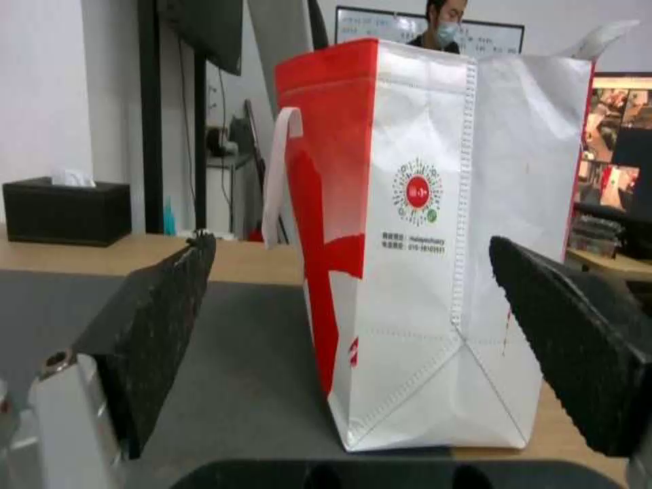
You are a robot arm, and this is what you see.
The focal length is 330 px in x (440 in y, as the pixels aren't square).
- What's nearer the camera in this picture, the spot at x=167, y=117 or the round red logo located at x=417, y=192? Return JSON.
- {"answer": "round red logo located at x=417, y=192"}
- Find the difference in distance from the camera, the spot at x=229, y=138 versus the spot at x=375, y=77. Use cm. Return JSON.
- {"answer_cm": 227.8}
- Is it the spot at x=490, y=47 or the spot at x=605, y=427 that's closer to the camera? Return JSON.
- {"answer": "spot at x=605, y=427"}
